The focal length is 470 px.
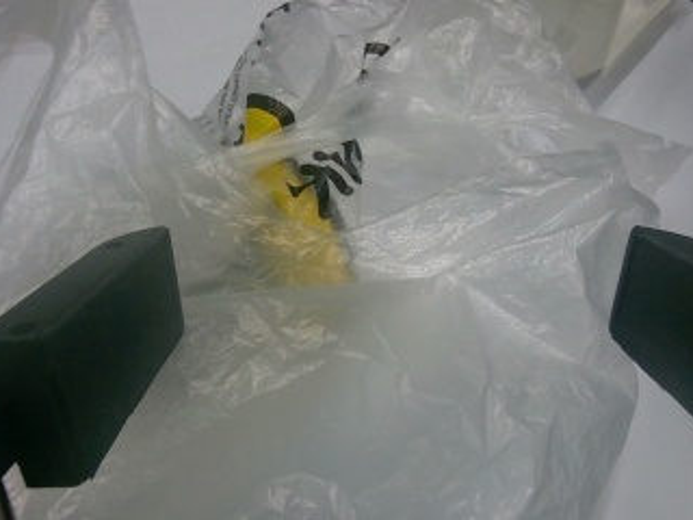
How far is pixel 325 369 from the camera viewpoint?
0.106 meters

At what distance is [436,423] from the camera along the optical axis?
11.3cm

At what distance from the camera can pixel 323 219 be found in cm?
18.2

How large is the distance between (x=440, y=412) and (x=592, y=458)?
5.7 centimetres

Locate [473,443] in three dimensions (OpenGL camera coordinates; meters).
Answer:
(0.031, -0.045, -0.115)

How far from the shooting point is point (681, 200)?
308 millimetres

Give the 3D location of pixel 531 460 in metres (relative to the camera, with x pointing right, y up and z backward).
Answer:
(0.047, -0.051, -0.117)

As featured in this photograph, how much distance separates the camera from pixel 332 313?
116 millimetres

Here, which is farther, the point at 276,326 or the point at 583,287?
the point at 583,287

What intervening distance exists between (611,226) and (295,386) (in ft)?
0.411

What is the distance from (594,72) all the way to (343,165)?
10.43 inches

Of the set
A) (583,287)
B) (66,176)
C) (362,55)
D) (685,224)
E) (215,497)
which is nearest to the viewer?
(215,497)

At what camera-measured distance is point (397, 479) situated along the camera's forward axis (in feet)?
0.357

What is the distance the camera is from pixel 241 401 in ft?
0.323

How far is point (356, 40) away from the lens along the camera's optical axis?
22.6 cm

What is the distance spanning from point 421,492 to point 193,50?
31.8cm
